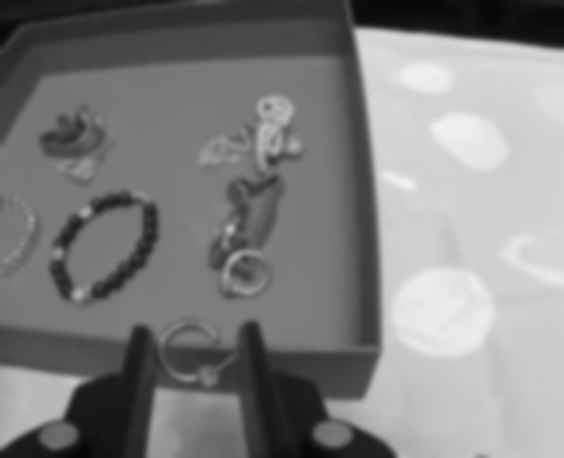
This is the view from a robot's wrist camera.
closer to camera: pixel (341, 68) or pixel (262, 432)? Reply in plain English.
Should be pixel (262, 432).
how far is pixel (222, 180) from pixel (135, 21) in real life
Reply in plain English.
It's about 0.141 m.
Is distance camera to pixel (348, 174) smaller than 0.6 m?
yes
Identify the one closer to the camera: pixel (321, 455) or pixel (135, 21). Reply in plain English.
Pixel (321, 455).
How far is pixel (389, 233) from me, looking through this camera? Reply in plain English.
Approximately 0.248 m.
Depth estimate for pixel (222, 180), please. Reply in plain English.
0.276 m or so.
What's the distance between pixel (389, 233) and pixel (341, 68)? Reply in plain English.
Straight line: 0.136 m.
